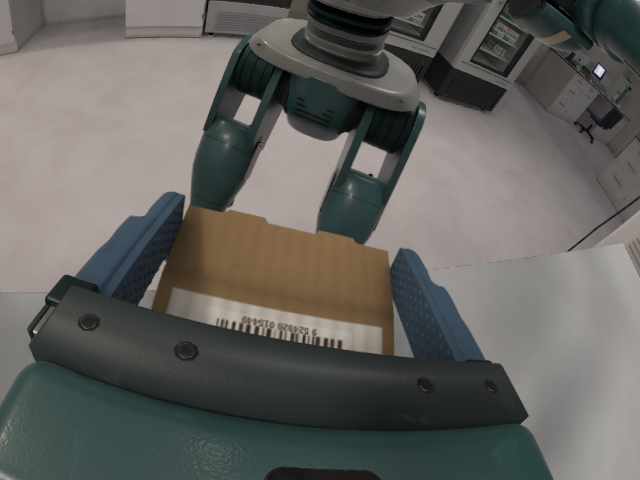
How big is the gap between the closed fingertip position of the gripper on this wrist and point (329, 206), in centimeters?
43.3

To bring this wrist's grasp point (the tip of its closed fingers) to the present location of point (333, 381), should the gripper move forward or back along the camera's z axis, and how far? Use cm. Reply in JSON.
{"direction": "back", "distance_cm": 9.3}

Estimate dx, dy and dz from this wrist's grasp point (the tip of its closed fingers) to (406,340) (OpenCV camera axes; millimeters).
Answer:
(67, 63, 38)

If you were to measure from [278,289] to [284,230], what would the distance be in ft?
0.108

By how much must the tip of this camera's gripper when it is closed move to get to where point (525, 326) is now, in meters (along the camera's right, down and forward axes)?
(0.184, 0.072, 0.075)

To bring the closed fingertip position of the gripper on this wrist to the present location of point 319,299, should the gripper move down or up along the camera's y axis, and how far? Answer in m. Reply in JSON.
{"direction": "down", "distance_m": 0.026}

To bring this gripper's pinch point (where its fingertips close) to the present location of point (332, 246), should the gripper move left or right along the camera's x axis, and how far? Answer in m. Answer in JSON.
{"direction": "right", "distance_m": 0.019}

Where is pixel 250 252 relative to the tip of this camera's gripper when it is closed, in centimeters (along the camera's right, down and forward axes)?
(-1.8, 0.6, -0.9)

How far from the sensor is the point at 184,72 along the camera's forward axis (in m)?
1.745

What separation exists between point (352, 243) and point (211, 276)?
0.072 meters

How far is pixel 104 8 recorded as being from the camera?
6.241 feet

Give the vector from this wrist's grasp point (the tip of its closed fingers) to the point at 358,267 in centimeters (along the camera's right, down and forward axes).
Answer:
(3.2, 1.4, 0.5)

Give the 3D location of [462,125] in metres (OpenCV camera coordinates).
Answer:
(1.189, -0.955, 2.425)

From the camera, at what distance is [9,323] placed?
0.118m

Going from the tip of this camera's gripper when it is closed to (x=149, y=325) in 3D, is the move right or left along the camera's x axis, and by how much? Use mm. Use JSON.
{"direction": "left", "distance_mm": 20}

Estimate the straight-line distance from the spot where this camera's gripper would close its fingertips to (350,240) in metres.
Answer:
0.032

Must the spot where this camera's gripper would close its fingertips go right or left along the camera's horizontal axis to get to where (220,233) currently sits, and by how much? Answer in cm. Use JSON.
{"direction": "left", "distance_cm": 3.2}

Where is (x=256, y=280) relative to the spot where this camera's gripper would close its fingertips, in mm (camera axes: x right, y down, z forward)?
(-14, 17, -17)

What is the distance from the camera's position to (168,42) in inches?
75.58

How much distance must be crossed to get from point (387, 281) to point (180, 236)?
100mm
